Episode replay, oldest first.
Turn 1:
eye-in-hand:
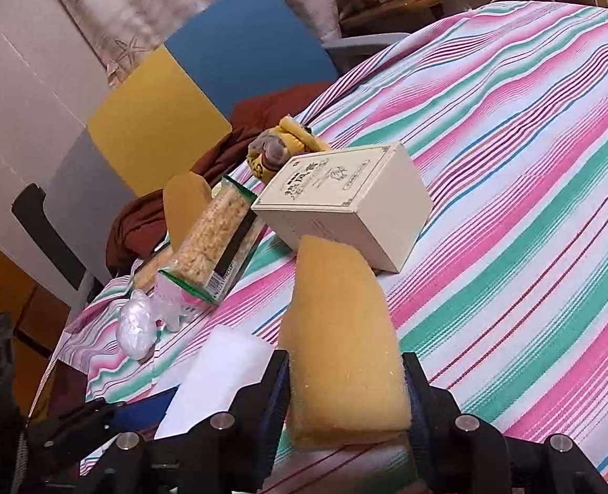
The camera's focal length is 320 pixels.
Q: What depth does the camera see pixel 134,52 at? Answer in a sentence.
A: The camera is separated from pixel 134,52 by 924mm.
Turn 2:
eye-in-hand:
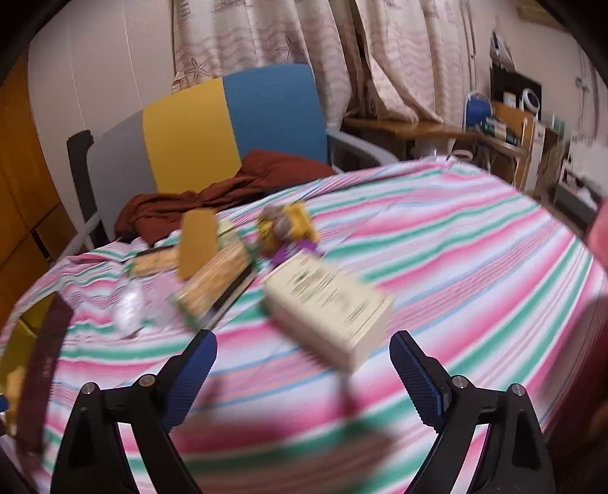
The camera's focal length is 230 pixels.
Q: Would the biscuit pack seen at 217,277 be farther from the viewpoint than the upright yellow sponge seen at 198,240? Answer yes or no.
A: no
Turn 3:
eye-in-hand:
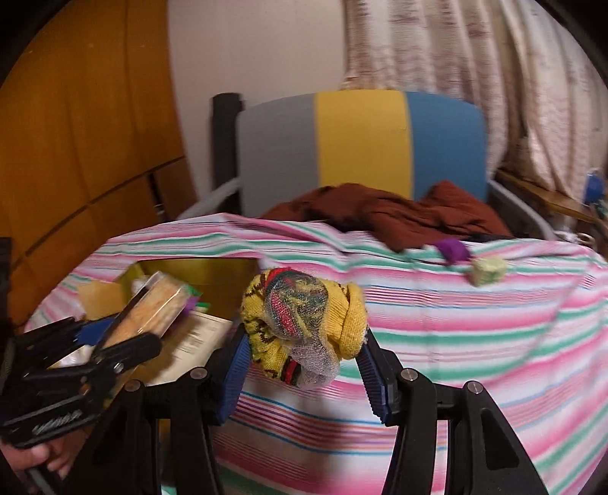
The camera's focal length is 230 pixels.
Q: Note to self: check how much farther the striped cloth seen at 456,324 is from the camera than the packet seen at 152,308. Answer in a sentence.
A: The extra depth of the striped cloth seen at 456,324 over the packet seen at 152,308 is 90mm.
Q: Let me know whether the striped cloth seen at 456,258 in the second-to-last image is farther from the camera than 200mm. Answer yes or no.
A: yes
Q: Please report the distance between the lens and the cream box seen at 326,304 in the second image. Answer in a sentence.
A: Along the camera's viewing axis, the cream box seen at 326,304 in the second image is 163mm out.
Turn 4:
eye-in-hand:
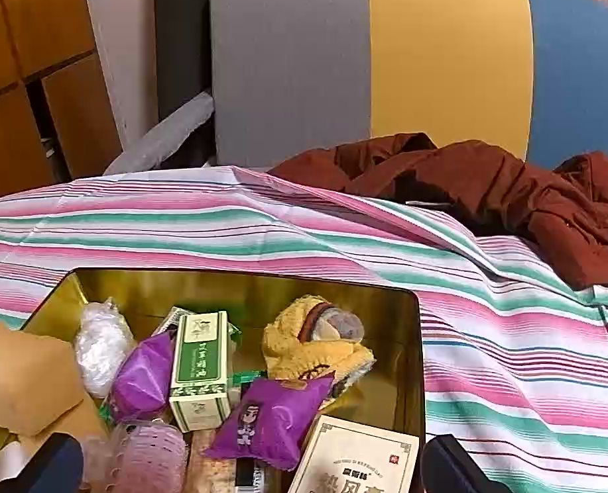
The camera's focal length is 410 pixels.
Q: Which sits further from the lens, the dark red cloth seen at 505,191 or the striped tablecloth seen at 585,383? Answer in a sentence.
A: Looking at the striped tablecloth seen at 585,383 and the dark red cloth seen at 505,191, the one further back is the dark red cloth.
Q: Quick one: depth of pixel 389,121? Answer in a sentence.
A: Looking through the camera, pixel 389,121 is about 896mm away.
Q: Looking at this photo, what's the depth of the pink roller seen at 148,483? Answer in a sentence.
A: The pink roller seen at 148,483 appears at a camera distance of 170mm.
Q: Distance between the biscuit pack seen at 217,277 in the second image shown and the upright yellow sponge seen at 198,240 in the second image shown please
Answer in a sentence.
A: The actual distance between the biscuit pack seen at 217,277 in the second image shown and the upright yellow sponge seen at 198,240 in the second image shown is close to 62mm.
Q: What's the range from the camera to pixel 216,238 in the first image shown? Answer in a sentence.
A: The distance between the camera and pixel 216,238 in the first image shown comes out to 248mm.
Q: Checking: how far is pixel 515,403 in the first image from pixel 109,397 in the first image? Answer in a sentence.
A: As the crow flies, pixel 515,403 in the first image to pixel 109,397 in the first image is 346mm.
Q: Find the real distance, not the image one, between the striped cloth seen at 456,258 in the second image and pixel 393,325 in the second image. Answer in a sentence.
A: The distance from the striped cloth seen at 456,258 in the second image to pixel 393,325 in the second image is 132mm.
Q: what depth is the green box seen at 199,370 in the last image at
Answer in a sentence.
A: The green box seen at 199,370 in the last image has a depth from the camera of 213mm.
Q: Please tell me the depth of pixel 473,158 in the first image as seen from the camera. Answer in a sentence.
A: The estimated depth of pixel 473,158 in the first image from the camera is 190mm.
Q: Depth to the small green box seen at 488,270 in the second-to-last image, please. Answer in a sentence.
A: The camera depth at the small green box seen at 488,270 in the second-to-last image is 256mm.
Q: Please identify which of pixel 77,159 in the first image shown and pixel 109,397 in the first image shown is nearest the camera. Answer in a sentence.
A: Of pixel 77,159 in the first image shown and pixel 109,397 in the first image shown, nearest the camera position is pixel 109,397 in the first image shown.
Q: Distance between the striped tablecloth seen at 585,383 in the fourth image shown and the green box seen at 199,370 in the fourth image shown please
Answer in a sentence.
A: The distance from the striped tablecloth seen at 585,383 in the fourth image shown to the green box seen at 199,370 in the fourth image shown is 285mm.
